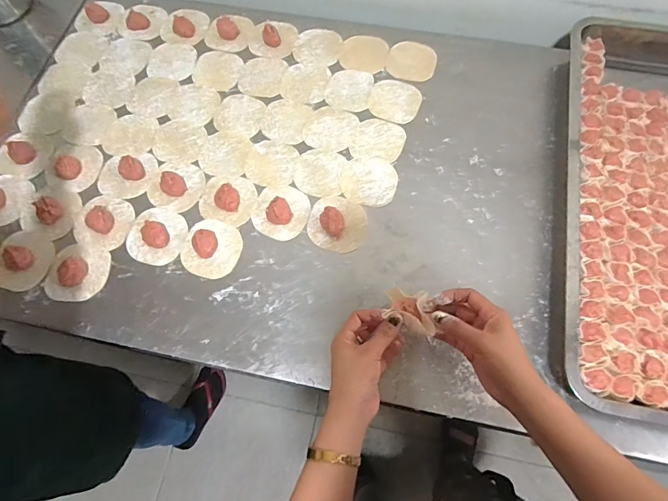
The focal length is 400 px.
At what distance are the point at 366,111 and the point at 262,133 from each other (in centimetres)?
16.4

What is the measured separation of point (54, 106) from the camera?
64.7 cm

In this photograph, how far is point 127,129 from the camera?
2.074 ft

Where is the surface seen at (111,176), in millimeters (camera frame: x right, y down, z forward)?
(-329, -110, 601)

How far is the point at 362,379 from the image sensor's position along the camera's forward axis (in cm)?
40.2

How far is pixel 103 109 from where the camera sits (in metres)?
0.645

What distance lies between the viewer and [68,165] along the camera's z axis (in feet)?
1.969

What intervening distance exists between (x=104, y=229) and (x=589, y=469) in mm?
614

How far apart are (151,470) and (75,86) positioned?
1.004 metres

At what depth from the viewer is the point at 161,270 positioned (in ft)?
1.791

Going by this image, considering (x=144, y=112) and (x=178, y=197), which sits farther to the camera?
(x=144, y=112)

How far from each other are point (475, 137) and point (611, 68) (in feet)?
0.950

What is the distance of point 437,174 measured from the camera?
58.2cm

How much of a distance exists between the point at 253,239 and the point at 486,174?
0.348 meters

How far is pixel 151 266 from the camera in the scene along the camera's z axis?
1.791 feet

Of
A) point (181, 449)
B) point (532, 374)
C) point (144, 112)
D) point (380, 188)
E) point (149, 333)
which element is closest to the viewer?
point (532, 374)

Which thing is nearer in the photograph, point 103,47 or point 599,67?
point 599,67

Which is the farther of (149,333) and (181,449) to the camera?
(181,449)

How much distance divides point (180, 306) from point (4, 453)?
325 millimetres

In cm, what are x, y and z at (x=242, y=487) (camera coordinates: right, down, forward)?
(-25.5, 66.7, 113.4)

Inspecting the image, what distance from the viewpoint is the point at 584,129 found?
22.36 inches

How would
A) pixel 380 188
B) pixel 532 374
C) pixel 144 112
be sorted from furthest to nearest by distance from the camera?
pixel 144 112
pixel 380 188
pixel 532 374

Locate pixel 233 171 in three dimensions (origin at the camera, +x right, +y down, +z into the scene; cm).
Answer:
(-14.8, -11.7, 59.7)
